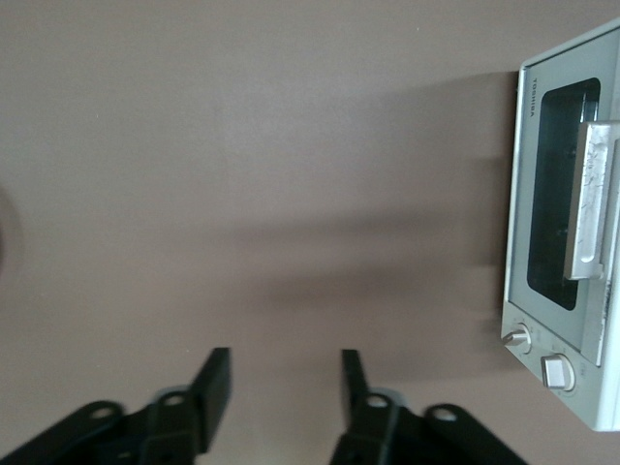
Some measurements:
> Would you say the door @ (x=557, y=237) is behind the handle @ (x=593, y=198), depth-wise, from the camera's view?
yes
> please estimate depth for point (x=455, y=287)
Reply in plain English.
Roughly 524 millimeters from the viewpoint.
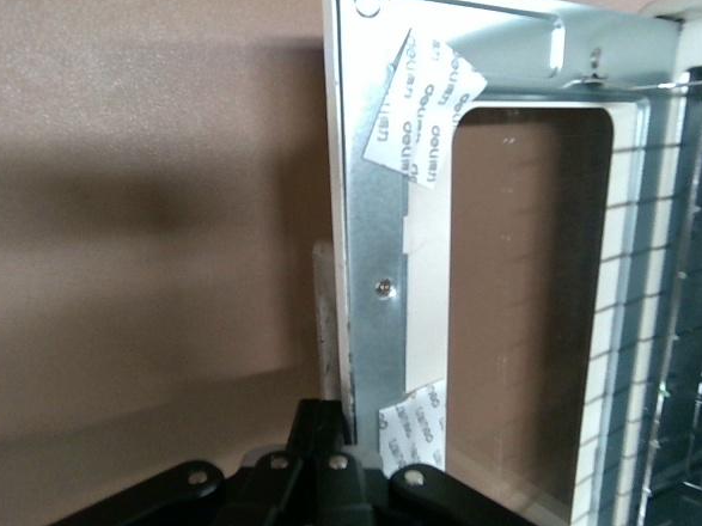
> Would you say the pale handle @ (x=324, y=319) is behind point (x=505, y=441), depth-wise, from the camera's view?
no
> please estimate depth for point (x=597, y=305)
Reply in plain English.
Roughly 205 millimeters from the viewpoint.
